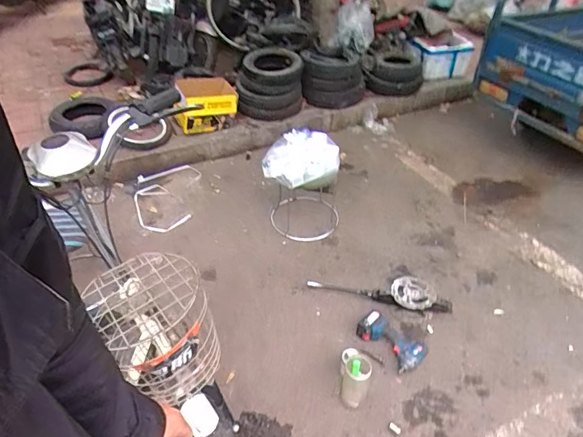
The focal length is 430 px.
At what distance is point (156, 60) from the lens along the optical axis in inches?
105.15

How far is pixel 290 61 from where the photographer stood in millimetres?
2402

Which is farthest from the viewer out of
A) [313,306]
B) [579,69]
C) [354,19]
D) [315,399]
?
[354,19]

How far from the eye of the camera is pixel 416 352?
153.8 cm

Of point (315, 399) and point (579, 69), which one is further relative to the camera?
point (579, 69)

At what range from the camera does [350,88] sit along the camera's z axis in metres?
2.72

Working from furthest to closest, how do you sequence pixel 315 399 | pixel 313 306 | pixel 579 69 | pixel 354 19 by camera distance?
pixel 354 19
pixel 579 69
pixel 313 306
pixel 315 399

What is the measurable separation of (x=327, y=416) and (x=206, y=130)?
65.90 inches

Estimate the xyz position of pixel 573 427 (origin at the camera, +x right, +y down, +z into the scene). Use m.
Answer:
(0.916, 0.678, 1.389)

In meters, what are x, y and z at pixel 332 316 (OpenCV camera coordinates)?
(0.166, 0.395, 1.731)

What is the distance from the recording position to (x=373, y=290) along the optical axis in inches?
70.57

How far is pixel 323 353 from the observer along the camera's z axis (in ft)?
5.25

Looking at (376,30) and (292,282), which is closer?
(292,282)

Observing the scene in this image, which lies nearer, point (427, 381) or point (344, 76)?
point (427, 381)

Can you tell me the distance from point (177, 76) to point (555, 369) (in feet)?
8.14

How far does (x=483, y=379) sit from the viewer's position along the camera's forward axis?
153.3cm

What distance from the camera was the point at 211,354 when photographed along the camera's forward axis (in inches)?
38.49

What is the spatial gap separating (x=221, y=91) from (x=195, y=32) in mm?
424

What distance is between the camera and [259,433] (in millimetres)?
1373

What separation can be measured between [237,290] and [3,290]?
5.468ft

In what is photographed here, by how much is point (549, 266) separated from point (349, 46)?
1688 millimetres

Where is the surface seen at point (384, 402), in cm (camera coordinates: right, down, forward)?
(31.5, 62.2, 145.0)

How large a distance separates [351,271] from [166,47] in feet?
5.81
